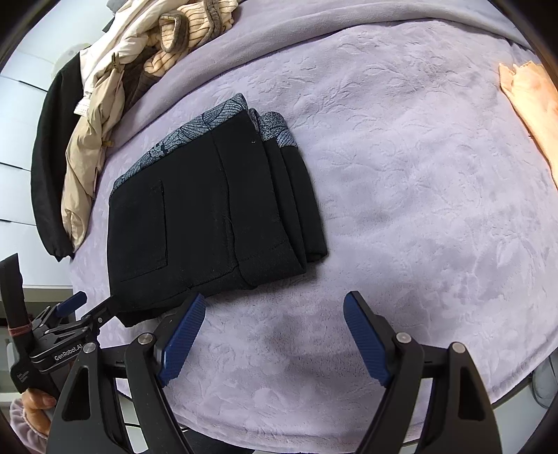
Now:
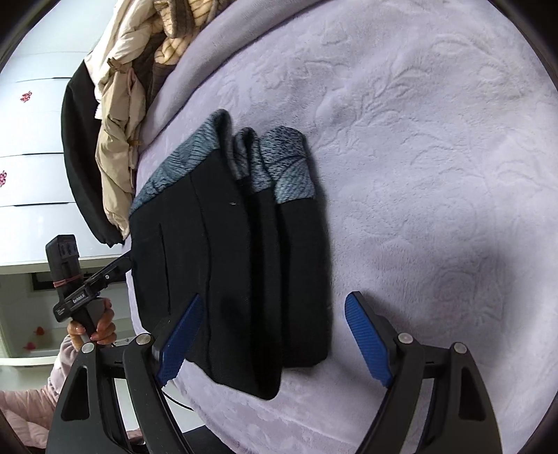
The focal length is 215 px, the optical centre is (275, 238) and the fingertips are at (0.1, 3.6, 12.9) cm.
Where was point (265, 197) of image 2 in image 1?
[272, 143]
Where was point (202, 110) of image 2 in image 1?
[195, 109]
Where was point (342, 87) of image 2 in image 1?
[310, 94]
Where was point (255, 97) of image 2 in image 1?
[251, 97]
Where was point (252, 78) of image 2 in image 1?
[248, 86]
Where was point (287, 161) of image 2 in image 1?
[281, 127]
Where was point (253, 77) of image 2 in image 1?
[249, 85]
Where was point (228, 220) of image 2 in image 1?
[248, 155]
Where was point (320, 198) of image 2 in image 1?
[300, 152]
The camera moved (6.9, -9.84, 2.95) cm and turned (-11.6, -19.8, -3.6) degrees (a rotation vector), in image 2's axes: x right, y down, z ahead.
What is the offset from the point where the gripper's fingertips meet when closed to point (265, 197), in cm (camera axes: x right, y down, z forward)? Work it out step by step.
Same point in image 1: (272, 143)
Lens distortion: too large to triangulate
Depth ≈ 12.9 cm
Right of the camera = (x − centre x) × depth / focal length = (265 − 275) × 12.9 / 215 = -0.6 cm
Down from the camera = (y − centre y) × depth / focal length = (197 − 238) × 12.9 / 215 = -2.5 cm
Offset = (right, down, depth) − fingertips = (-0.6, -2.5, 12.9) − (0.1, 3.6, 12.9) = (-0.7, -6.1, 0.0) cm
If I closed now, would that point be between the fingertips? no
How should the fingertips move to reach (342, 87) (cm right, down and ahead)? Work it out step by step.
Same point in image 1: (310, 94)
Lens distortion: too large to triangulate
Depth ≈ 11.2 cm
Right of the camera ≈ 4.4 cm
Down from the camera ≈ -10.0 cm
Offset = (right, down, depth) − fingertips = (4.4, -10.0, 11.2) − (0.1, 3.6, 12.9) = (4.3, -13.6, -1.7) cm
If I closed now, would that point be between the fingertips? no
